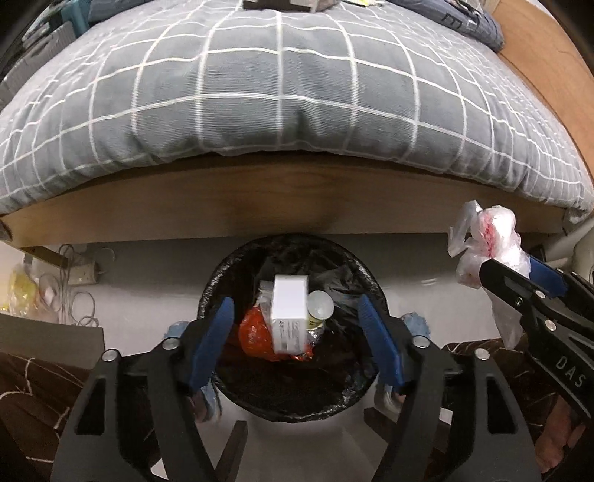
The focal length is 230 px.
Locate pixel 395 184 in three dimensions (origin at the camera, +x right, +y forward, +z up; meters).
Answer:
(0.106, 0.219, 0.063)

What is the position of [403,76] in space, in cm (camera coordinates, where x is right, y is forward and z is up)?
(7.6, 11.5, 11.7)

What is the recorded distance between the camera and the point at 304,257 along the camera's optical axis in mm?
370

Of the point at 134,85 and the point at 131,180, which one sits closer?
the point at 134,85

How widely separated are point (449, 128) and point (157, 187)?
265 mm

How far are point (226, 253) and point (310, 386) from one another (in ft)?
1.27

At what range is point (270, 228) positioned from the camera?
0.32m

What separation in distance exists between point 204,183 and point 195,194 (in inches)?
0.93

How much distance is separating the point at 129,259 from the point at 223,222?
0.47m

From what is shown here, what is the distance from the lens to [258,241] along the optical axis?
330mm

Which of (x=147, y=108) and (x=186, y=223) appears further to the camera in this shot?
(x=186, y=223)

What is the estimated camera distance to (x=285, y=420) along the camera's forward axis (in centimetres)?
24.9

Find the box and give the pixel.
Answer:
(290,315)

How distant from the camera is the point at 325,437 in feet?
1.45

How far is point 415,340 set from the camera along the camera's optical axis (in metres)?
0.08

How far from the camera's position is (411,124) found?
12.8 cm

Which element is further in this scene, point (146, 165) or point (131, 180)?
point (131, 180)

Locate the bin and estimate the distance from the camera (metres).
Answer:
[223,282], 0.322 metres

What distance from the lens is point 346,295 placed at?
0.40 m
